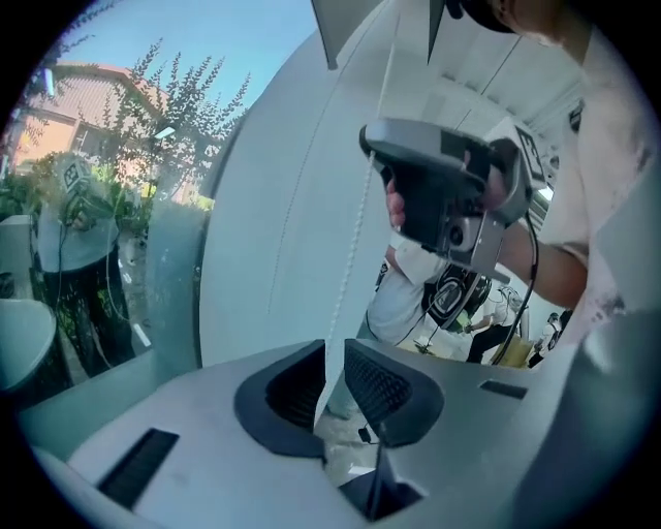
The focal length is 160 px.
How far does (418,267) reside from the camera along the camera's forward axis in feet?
2.027

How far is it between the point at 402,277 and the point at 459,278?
0.252 m

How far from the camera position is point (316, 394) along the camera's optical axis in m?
0.081

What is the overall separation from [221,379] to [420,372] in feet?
0.293

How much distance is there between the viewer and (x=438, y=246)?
14.4 centimetres

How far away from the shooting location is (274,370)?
0.064m

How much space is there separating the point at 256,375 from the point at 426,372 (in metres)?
0.076

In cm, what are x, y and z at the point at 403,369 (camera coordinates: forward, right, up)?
(5.8, 3.2, -4.7)

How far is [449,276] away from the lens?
0.580 m

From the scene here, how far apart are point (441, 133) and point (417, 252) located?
2.011 feet

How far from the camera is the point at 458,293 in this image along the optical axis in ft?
1.809

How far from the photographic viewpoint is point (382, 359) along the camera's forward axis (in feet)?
0.226

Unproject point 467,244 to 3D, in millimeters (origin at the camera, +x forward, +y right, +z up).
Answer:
(108, 115, 16)

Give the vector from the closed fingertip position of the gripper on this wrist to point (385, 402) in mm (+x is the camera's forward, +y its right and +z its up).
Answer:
(-51, 18, -15)

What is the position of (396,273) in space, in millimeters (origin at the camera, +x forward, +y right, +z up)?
(676, 289, -44)

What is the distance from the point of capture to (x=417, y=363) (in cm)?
6.1

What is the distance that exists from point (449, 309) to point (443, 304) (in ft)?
0.118

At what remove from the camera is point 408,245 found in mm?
645
